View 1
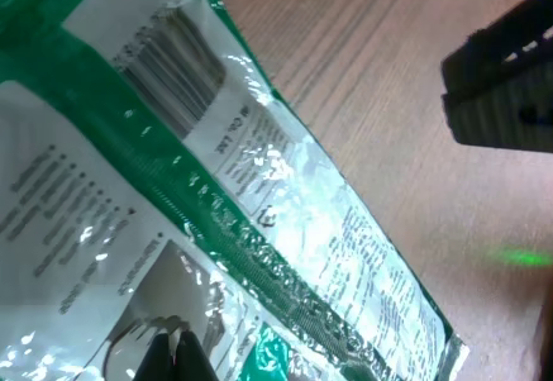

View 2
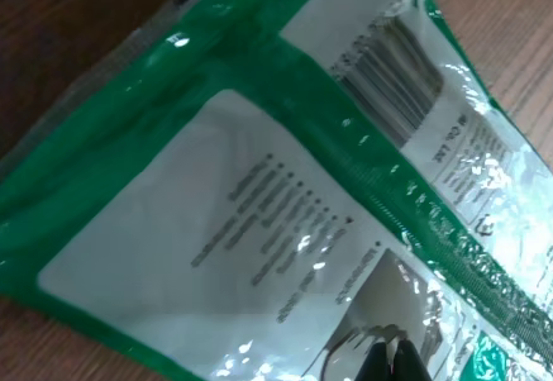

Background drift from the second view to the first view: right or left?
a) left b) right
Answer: a) left
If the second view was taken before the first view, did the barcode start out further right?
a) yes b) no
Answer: a) yes
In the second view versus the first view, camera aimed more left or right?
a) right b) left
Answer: b) left
